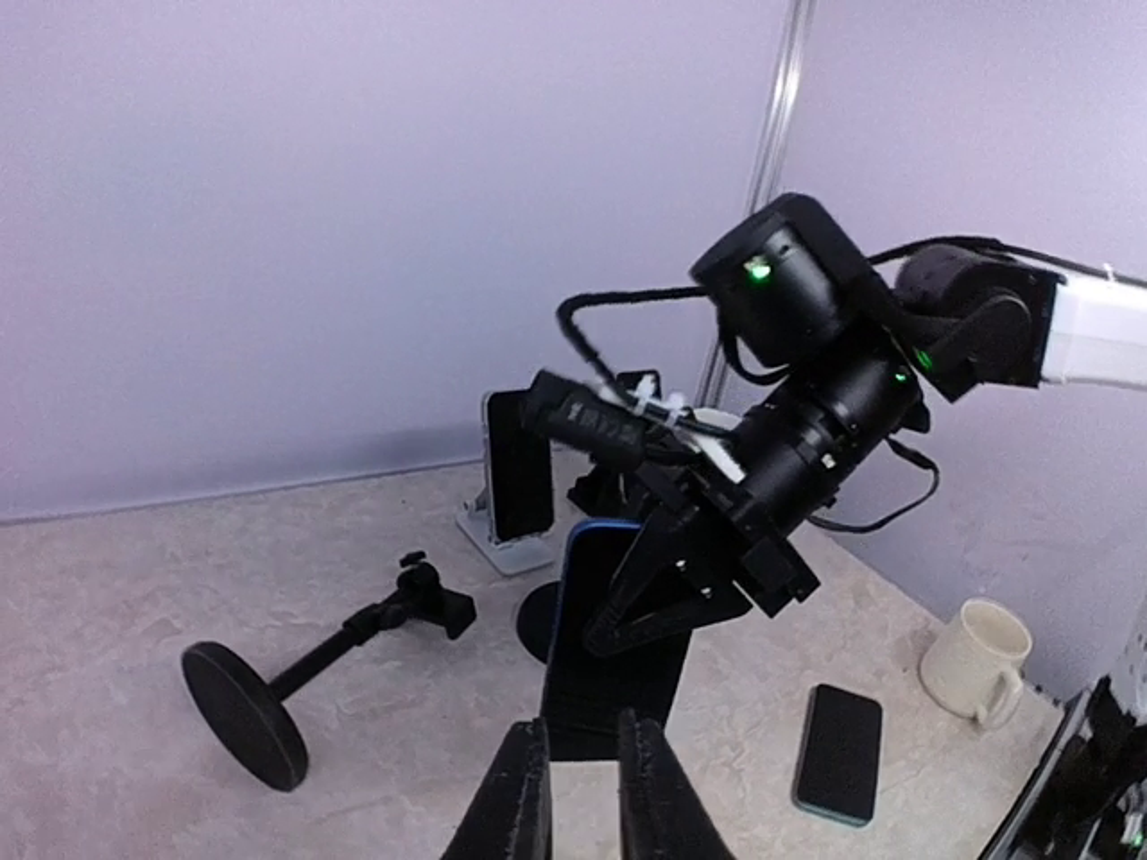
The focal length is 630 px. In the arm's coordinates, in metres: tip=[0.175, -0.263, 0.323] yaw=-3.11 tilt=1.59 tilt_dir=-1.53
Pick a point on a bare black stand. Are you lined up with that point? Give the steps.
Bare black stand: pixel (241, 706)
Spot straight below the gripper: below the picture
Offset right in the picture ~ -0.158 m
Offset up in the picture ~ 0.154 m
Picture right, in the arm's axes = (cos(yaw), sin(yaw)) = (cos(-3.11), sin(-3.11)) = (-1.000, -0.032)
Picture up, in the arm's axes = (-sin(yaw), cos(yaw)) = (0.032, -1.000)
Move = offset right * picture right + offset up * picture up = -0.158 * (-1.000, -0.032) + 0.154 * (0.032, -1.000) = (0.163, -0.149) m
New position = tip + move = (0.175, -0.263) + (0.163, -0.149) = (0.338, -0.412) m
Length of the move = sqrt(0.163**2 + (-0.149)**2) = 0.221 m
Lined up (within 0.02 m)? 0.221 >= 0.02, so no
